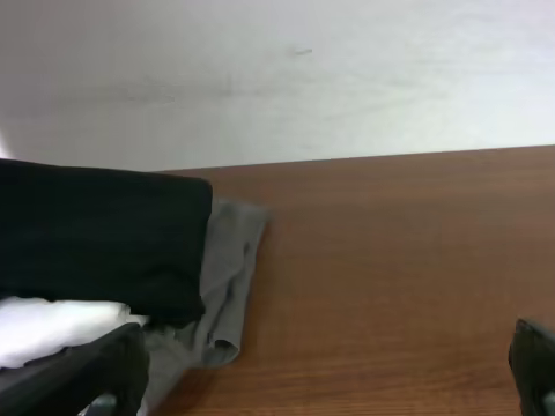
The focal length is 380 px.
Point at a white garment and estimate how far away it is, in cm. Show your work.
Pixel: (26, 328)
Opposite edges: (34, 298), (54, 353)
Size in pixels = sqrt((54 - 34)^2 + (353 - 298)^2) = 59 px
True size ≈ 3.8 cm
Distance = focal length * true size / size in pixels = 380 * 3.8 / 59 = 24.5 cm
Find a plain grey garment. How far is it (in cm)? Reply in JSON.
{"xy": [200, 346], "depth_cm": 27.6}
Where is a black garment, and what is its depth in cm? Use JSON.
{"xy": [80, 232], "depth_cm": 27.8}
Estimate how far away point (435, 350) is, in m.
0.287
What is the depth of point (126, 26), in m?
0.526
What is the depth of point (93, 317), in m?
0.248
